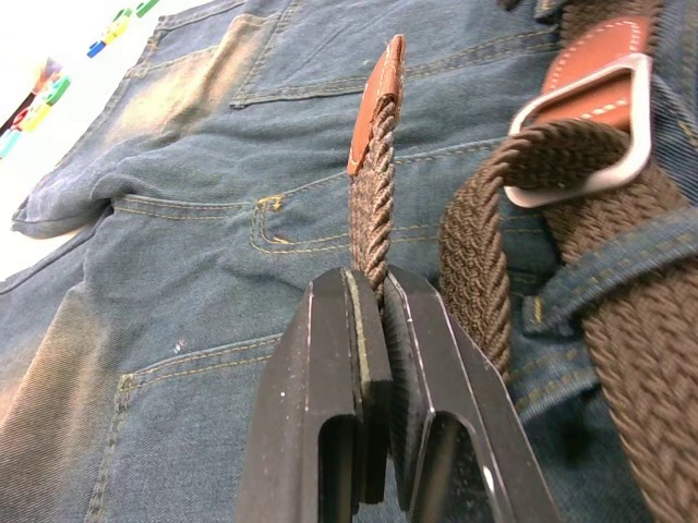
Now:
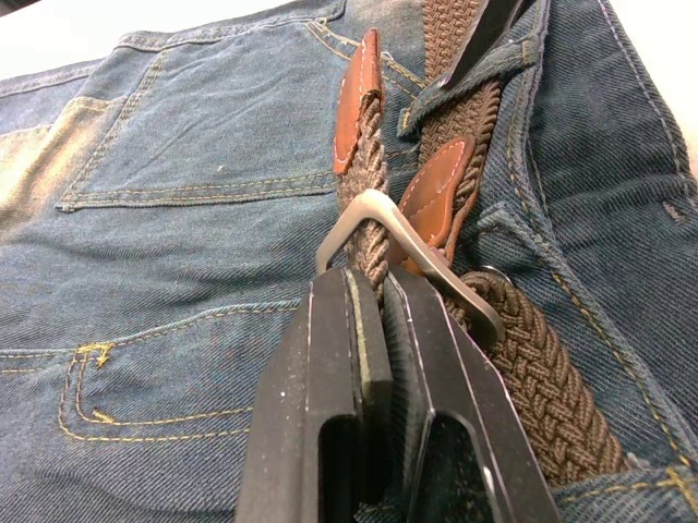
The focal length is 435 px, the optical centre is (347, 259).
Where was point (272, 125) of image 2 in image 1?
[411, 23]
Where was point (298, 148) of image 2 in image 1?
[435, 40]
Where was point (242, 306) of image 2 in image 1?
hidden
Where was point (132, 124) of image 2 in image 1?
[287, 36]
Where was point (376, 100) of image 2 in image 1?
moved
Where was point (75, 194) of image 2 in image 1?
[244, 94]
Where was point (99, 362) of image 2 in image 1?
[275, 207]
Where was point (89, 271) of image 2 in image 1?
[261, 149]
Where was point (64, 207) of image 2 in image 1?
[237, 104]
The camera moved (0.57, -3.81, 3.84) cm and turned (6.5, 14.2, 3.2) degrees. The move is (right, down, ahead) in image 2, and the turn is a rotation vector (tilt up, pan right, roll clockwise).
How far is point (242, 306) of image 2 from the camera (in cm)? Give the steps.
Match in image 1: hidden, so can't triangulate
Depth by eye: about 15.4 cm
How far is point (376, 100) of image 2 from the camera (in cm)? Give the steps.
Match in image 1: it moved, so can't triangulate
Depth by eye: about 11.4 cm
